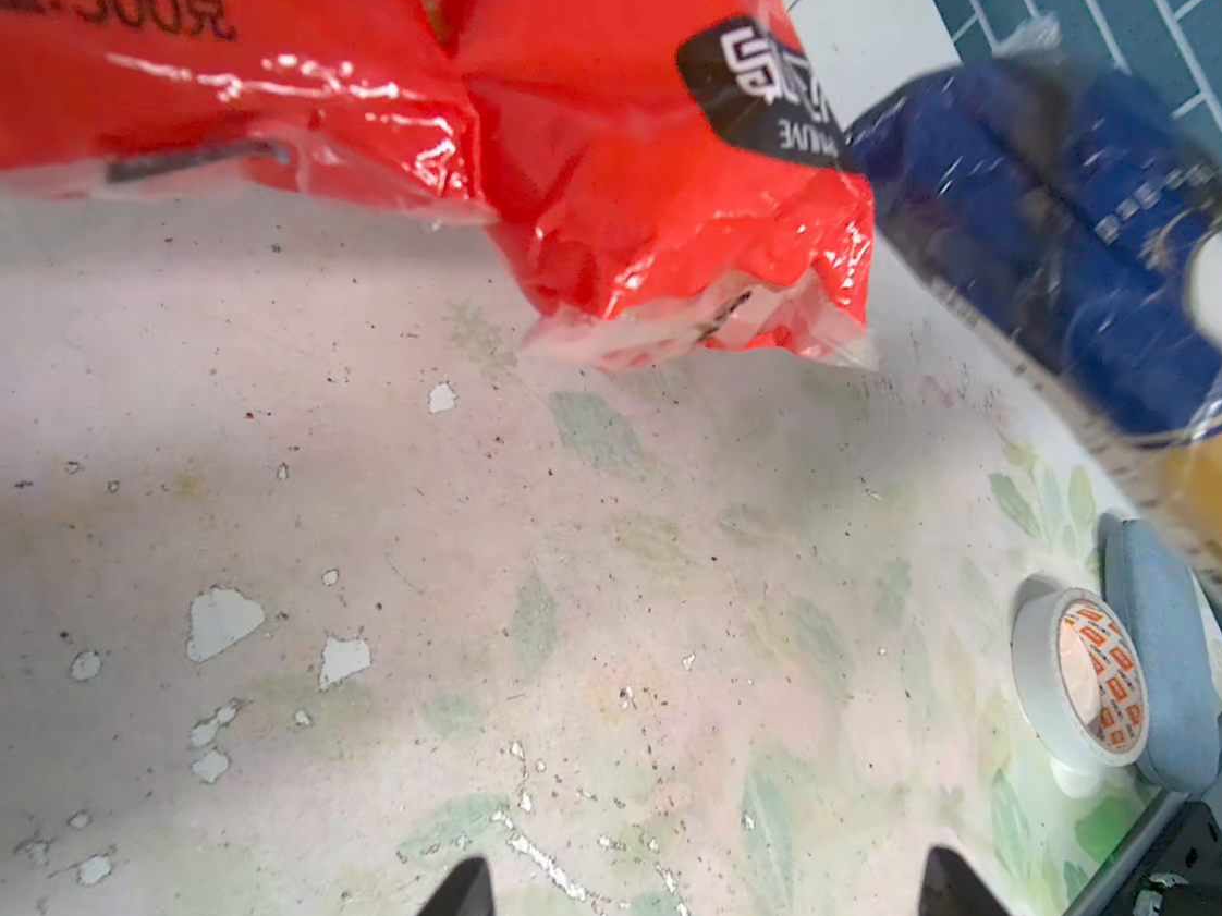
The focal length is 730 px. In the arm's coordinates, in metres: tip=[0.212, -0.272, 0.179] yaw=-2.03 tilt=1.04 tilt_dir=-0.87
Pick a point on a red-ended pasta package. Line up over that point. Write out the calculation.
Red-ended pasta package: at (625, 120)
Where the gripper would land: (389, 838)
Offset right in the picture: about -0.026 m (measured parallel to the ground, though from here the point appears right of the landing spot)
Offset up in the picture: about 0.095 m
Picture right, in the arm's axes = (cos(yaw), sin(yaw)) = (cos(-2.03), sin(-2.03)) = (-0.443, -0.896)
Picture up, in the arm's axes = (-sin(yaw), cos(yaw)) = (0.896, -0.443)
Move = offset right * picture right + offset up * picture up = -0.026 * (-0.443, -0.896) + 0.095 * (0.896, -0.443) = (0.097, -0.019) m
New position = tip + move = (0.212, -0.272) + (0.097, -0.019) = (0.309, -0.291) m
Length of the move = sqrt(0.097^2 + (-0.019)^2) = 0.099 m
Lined up before the move (within 0.02 m)? 0.099 >= 0.02, so no
